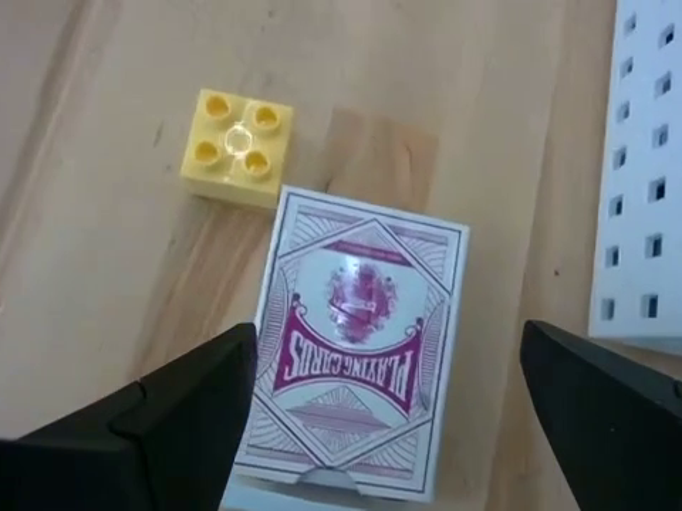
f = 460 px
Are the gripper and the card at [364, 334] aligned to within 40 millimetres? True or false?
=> True.
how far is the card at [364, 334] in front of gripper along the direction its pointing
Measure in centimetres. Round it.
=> 3 centimetres.
